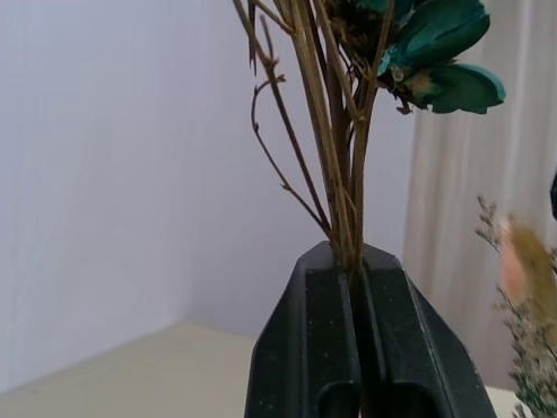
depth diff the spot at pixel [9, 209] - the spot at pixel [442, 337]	50.9cm
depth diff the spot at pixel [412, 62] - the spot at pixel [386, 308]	2.8cm
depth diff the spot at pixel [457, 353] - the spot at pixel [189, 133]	-78.5cm
